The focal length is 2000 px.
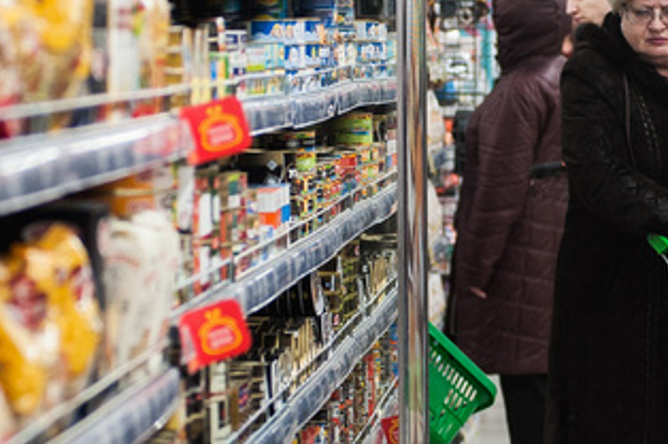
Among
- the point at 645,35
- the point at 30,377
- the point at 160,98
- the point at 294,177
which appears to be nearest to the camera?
the point at 30,377

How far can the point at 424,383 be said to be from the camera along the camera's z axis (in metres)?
4.61

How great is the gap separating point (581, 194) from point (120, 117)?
2.46 metres

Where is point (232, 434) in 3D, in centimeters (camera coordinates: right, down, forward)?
(-15, 31, 292)

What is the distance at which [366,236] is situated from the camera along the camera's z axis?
16.2ft

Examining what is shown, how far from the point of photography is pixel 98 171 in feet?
6.25

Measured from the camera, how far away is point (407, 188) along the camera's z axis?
4305 millimetres

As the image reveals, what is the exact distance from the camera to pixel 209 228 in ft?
9.16

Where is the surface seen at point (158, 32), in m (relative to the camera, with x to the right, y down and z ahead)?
(-0.21, -0.22, 2.40)

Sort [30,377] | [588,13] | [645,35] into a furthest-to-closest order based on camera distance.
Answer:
[588,13] → [645,35] → [30,377]

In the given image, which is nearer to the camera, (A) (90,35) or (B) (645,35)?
(A) (90,35)

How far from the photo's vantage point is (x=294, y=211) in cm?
354

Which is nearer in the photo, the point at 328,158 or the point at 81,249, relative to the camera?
the point at 81,249

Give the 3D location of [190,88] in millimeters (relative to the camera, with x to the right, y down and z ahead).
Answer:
(-180, -168, 2541)

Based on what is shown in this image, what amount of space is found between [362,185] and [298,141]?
0.50 metres

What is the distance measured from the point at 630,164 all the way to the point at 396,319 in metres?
0.65

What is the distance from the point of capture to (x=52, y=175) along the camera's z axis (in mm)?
1741

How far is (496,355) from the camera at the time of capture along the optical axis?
6.89 metres

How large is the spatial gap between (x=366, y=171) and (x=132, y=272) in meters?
2.39

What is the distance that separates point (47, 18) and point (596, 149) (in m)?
2.74

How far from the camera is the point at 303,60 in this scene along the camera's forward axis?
143 inches

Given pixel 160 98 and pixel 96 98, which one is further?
pixel 160 98

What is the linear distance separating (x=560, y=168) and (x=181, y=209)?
13.7 feet
